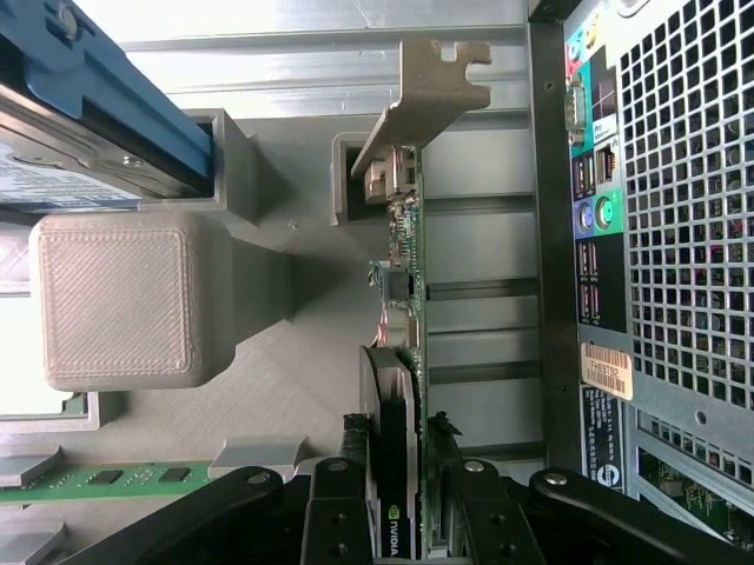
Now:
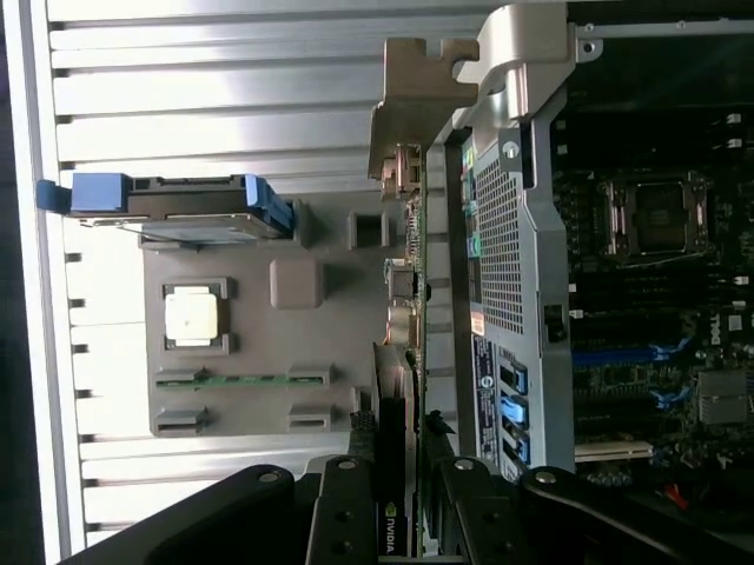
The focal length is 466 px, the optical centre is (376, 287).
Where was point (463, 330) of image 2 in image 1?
[564, 379]
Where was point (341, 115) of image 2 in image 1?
out of view
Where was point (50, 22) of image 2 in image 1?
out of view
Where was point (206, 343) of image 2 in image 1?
[55, 408]
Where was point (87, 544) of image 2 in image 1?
out of view
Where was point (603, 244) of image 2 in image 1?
out of view
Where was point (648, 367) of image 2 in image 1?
out of view
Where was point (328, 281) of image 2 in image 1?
[296, 285]
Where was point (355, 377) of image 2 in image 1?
hidden
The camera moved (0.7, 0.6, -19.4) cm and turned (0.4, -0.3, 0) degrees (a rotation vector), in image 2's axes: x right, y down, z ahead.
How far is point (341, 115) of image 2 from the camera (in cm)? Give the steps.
Match in image 1: out of view, so can't triangulate
Depth ~ 40.8 cm
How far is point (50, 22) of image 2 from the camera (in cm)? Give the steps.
Match in image 1: out of view, so can't triangulate
Depth ~ 40.7 cm
